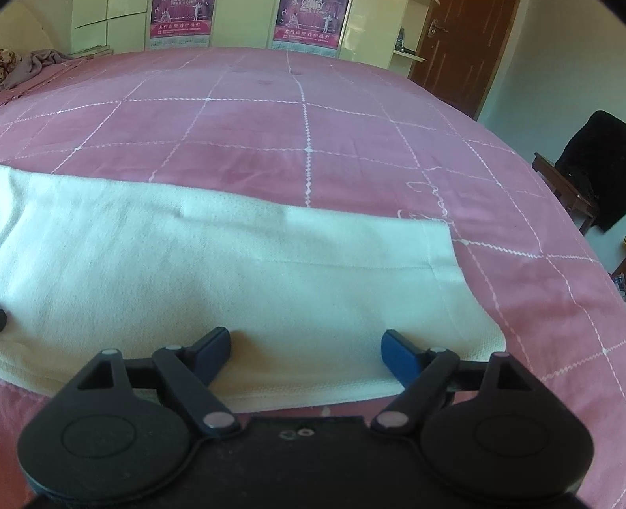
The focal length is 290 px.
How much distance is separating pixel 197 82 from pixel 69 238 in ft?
1.46

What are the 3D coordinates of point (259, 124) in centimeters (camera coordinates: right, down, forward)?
(-6.9, -17.2, 35.9)

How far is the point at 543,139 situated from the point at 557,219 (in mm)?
2097

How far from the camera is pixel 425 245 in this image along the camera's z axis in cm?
22.2

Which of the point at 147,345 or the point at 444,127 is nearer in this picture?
the point at 147,345

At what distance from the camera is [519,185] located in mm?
406

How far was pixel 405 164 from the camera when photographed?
1.156ft

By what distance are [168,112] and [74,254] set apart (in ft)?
0.95

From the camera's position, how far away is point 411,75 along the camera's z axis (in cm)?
202.5

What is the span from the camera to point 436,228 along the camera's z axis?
23.6 cm

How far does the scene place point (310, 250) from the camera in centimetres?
20.4

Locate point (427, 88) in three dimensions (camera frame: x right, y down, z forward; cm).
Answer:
(99.0, -144.4, 211.9)

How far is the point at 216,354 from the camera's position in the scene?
11.5 cm

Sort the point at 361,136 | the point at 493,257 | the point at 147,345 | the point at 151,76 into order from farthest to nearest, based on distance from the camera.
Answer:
the point at 151,76 > the point at 361,136 > the point at 493,257 > the point at 147,345

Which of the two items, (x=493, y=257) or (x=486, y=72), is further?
(x=486, y=72)

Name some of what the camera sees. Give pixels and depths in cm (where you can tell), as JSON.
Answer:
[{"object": "brown door", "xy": [463, 45], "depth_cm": 178.9}, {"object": "dark chair", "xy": [589, 164]}]

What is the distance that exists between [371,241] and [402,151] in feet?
0.74

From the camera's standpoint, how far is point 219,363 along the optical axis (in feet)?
0.39
